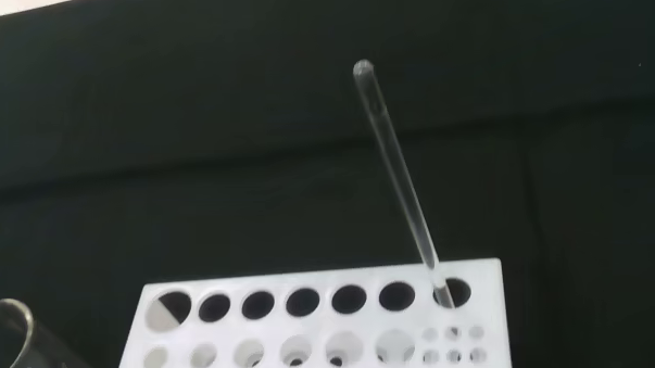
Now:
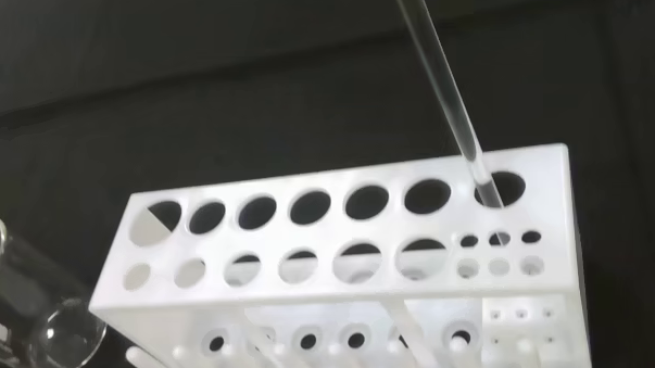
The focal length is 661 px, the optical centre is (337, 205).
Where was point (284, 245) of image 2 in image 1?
[283, 334]
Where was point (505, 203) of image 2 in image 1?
[456, 304]
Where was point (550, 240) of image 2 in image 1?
[490, 335]
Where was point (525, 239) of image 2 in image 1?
[472, 334]
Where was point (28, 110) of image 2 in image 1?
[14, 190]
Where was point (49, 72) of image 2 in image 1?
[33, 154]
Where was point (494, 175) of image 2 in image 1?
[448, 281]
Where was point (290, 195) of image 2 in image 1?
[285, 291]
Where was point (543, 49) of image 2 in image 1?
[477, 164]
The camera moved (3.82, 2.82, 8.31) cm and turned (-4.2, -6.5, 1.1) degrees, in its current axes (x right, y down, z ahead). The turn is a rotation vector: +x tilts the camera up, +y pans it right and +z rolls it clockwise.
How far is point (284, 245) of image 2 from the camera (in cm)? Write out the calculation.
Match in image 1: (283, 334)
Lens distortion: small
Corrected for the turn = (283, 334) rotated by (4.2, 6.5, -1.1) degrees = (360, 284)
Parallax in x = 360 - 284 = 76 px
Pixels from centre = 360 - 337 = 23 px
Depth = (focal length × move right - pixels from centre × move ahead) / parallax = (661 × 3.82 - 23 × 8.31) / 76 = (2525.02 - 191.13) / 76 = 2333.89 / 76 = 30.7 cm
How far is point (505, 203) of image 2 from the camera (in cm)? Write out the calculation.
Match in image 1: (456, 304)
Lens distortion: small
Corrected for the turn = (456, 304) rotated by (4.2, 6.5, -1.1) degrees = (536, 254)
Parallax in y = 254 - 203 = 51 px
Pixels from centre = 254 - 205 = 49 px
Depth = (focal length × move down - pixels from centre × move ahead) / parallax = (661 × 2.82 - 49 × 8.31) / 51 = (1864.02 - 407.19) / 51 = 1456.83 / 51 = 28.6 cm
